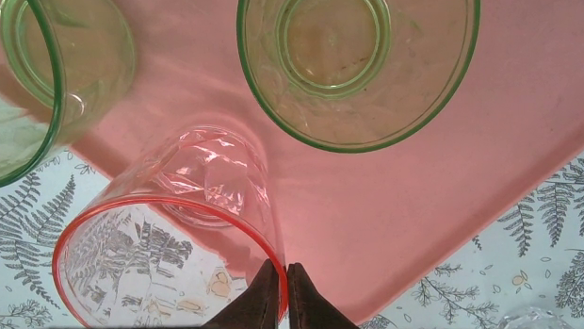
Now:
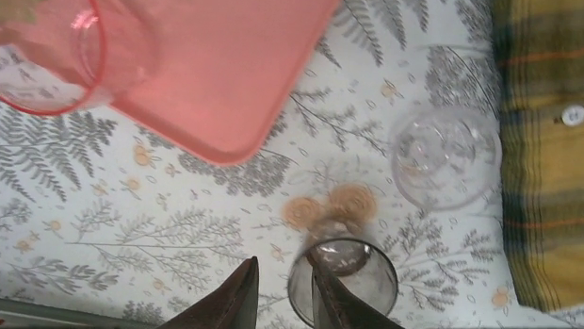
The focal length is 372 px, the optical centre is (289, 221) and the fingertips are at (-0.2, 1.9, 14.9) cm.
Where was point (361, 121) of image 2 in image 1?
[479, 301]
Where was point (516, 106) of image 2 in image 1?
out of view
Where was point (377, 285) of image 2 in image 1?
out of view
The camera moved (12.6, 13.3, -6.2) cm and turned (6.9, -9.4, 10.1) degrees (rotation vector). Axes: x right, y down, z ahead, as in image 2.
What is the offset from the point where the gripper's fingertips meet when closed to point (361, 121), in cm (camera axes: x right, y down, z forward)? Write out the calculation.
Same point in image 1: (479, 301)
Lens distortion: small
Corrected for the turn = (479, 301) rotated by (-6.9, 9.4, -10.1) degrees = (589, 315)
Shift in x = 589 - 361 = 228 px
Pixels from centre = 589 - 289 = 300 px
Depth = (focal length * move right - pixels from centre * move ahead) / shift = (372 * 12.6 - 300 * (-6.2)) / 228 = (4687.2 - (-1860)) / 228 = 6547.2 / 228 = 28.7 cm
Right of the camera = (x - centre x) * depth / focal length = (361 - 289) * 28.7 / 372 = 5.6 cm
Down from the camera = (y - centre y) * depth / focal length = (121 - 221) * 28.7 / 372 = -7.7 cm
Offset = (right, down, depth) - fingertips = (5.6, -7.7, 28.7) - (-0.2, 1.9, 14.9) = (5.8, -9.6, 13.8) cm
If I closed now, would that point be between the fingertips? no
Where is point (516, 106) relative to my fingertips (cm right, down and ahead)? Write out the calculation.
Same point in image 1: out of view, so can't triangulate
Depth by eye: about 25.0 cm
Right of the camera: about 15.5 cm
Down from the camera: about -7.9 cm
Offset = (right, down, depth) - fingertips = (15.5, -7.9, 25.0) - (-0.2, 1.9, 14.9) = (15.7, -9.8, 10.1) cm
If I closed now, would that point be between the fingertips? no
